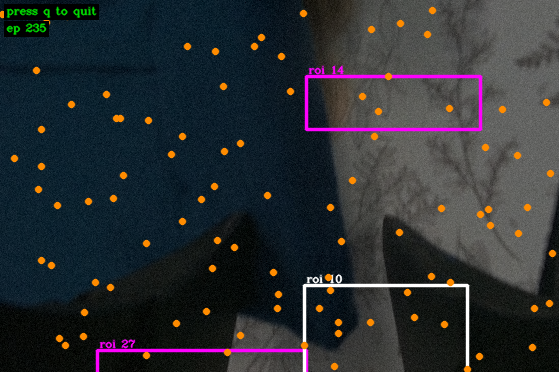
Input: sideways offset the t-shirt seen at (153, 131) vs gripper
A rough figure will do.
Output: 7cm left
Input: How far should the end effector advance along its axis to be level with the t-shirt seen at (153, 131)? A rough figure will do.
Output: 4cm
